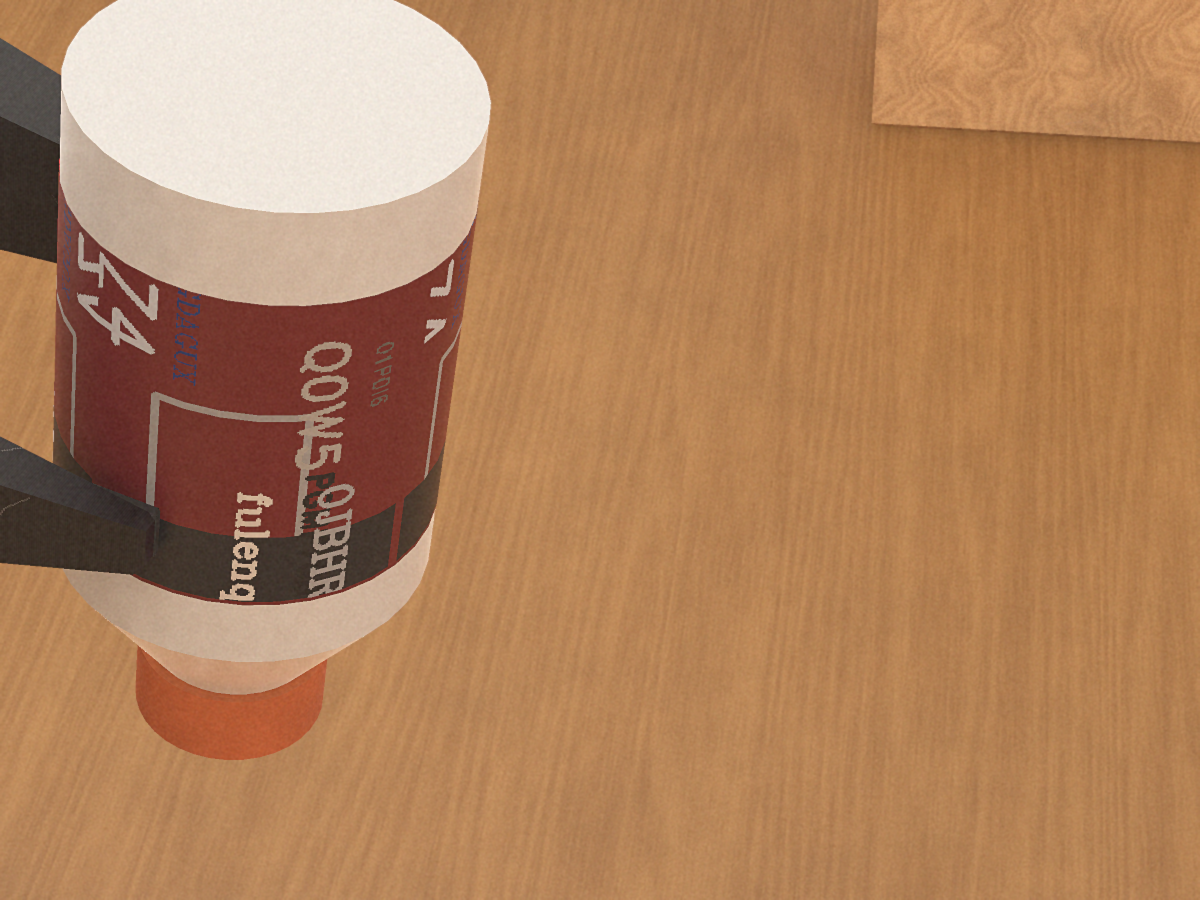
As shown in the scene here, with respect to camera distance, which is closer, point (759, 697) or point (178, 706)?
point (178, 706)

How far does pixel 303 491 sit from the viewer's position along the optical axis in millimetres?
393

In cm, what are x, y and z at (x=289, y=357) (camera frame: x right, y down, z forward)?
(-4.1, -1.2, 37.7)

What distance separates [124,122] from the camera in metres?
0.37

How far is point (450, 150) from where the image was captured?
0.38 m

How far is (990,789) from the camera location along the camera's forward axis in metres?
1.45

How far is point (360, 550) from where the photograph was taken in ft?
1.33

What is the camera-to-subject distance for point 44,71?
17.96 inches

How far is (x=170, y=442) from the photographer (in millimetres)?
388

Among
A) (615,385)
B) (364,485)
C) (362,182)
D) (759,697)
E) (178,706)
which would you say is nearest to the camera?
(362,182)

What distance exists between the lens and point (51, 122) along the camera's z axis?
17.62 inches

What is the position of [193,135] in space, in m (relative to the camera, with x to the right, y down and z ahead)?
(-0.053, -0.041, 0.371)

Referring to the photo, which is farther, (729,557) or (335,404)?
(729,557)

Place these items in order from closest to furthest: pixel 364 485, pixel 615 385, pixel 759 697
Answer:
pixel 364 485 → pixel 759 697 → pixel 615 385

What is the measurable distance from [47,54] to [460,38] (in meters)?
0.29

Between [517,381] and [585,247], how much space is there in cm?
14.8

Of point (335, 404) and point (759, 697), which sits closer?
point (335, 404)

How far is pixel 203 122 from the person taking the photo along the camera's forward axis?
1.225 feet

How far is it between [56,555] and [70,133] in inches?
2.42

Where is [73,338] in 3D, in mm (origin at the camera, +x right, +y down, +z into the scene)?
(-72, -15, 391)

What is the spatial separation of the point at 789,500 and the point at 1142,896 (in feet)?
1.13

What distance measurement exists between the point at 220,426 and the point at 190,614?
0.119 feet

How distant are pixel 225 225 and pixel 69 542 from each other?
5.9cm
